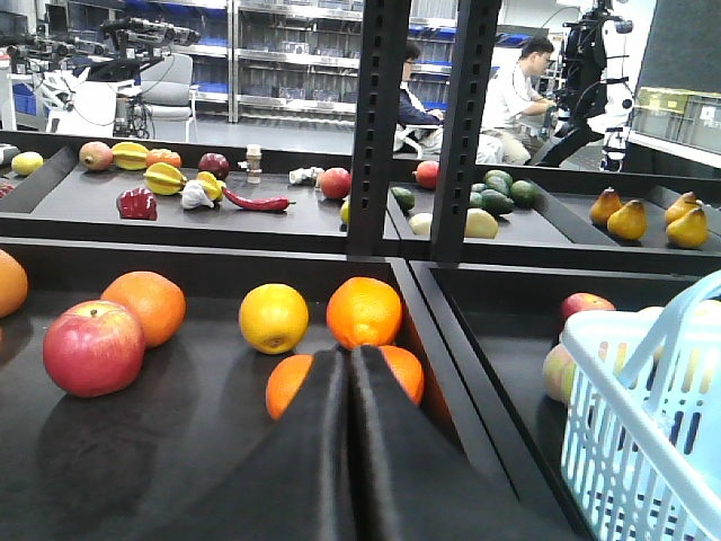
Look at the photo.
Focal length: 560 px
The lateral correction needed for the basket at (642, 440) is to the right.
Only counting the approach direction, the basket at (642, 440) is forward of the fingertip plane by 17.3 centimeters.
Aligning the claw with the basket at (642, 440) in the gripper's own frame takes 18.4 centimeters right and 16.5 centimeters down.
